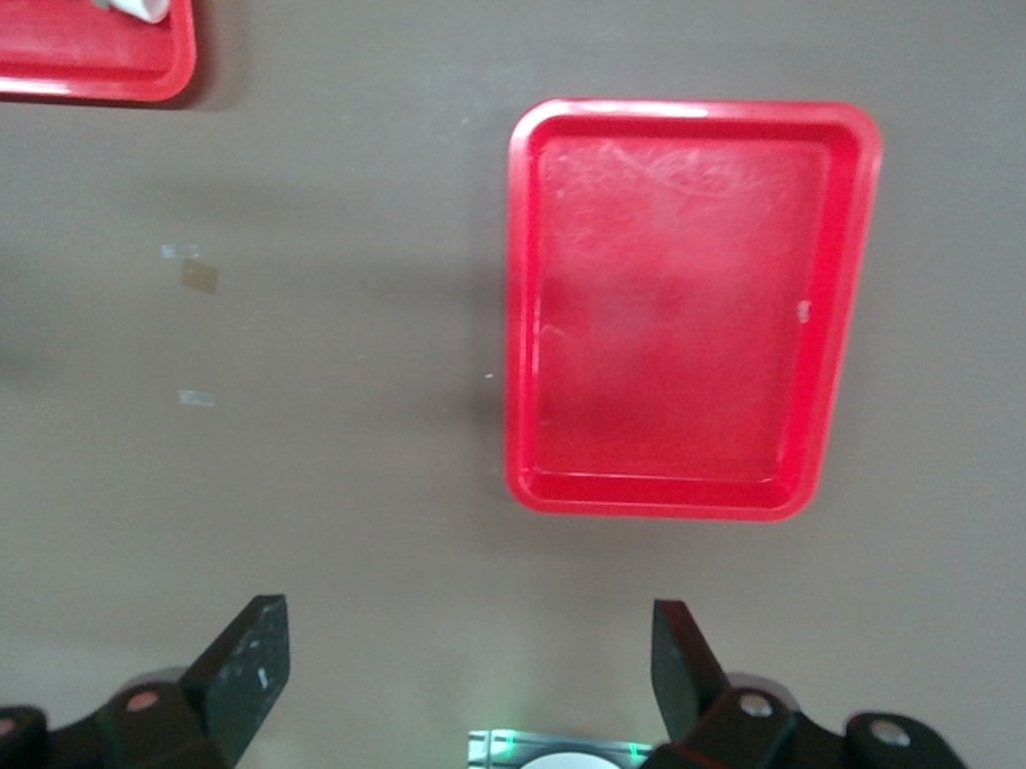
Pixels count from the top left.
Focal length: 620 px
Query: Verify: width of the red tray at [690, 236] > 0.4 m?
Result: Nope.
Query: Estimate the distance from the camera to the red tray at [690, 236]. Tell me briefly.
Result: 0.488 m or so.
